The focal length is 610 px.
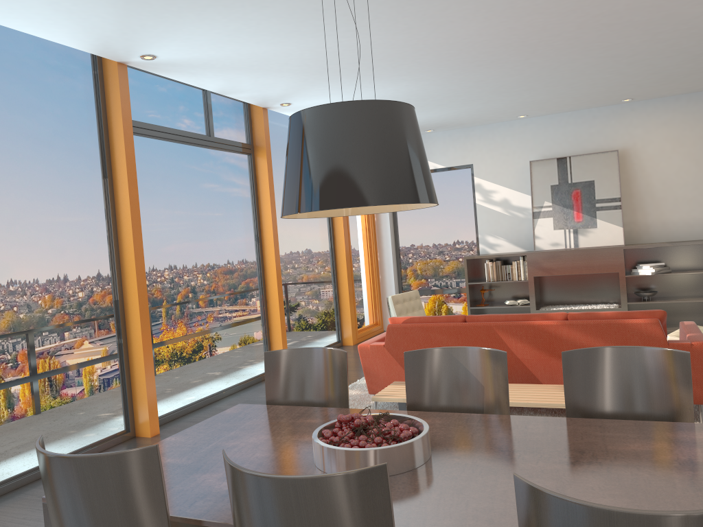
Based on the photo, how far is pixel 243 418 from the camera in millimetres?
2863

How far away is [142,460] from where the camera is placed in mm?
1709

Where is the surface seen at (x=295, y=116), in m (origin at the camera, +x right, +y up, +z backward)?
(-0.19, 0.48, -2.06)

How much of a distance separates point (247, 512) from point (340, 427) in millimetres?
842

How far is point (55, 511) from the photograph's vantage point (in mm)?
1773

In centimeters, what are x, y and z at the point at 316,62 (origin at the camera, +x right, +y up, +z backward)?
(-32, 177, -549)

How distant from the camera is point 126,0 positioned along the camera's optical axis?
3.87 metres

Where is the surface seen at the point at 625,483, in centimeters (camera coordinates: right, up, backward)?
(82, -67, -181)

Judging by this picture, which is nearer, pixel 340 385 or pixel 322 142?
pixel 322 142

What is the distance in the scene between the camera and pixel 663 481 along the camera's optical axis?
181 cm

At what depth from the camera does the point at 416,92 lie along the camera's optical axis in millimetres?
6928

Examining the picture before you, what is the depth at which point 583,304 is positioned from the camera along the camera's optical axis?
8.31m

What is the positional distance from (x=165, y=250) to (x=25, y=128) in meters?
1.67

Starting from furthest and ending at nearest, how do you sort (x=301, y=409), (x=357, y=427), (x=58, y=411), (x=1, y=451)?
1. (x=58, y=411)
2. (x=1, y=451)
3. (x=301, y=409)
4. (x=357, y=427)

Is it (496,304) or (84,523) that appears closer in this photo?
(84,523)

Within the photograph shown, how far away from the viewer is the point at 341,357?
119 inches

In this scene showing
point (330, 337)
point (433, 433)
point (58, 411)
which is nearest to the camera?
point (433, 433)

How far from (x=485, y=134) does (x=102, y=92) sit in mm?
5995

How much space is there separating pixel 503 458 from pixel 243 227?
5208mm

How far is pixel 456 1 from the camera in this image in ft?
14.2

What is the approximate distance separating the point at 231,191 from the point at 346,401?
4.23 metres

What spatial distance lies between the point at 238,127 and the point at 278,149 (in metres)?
0.87
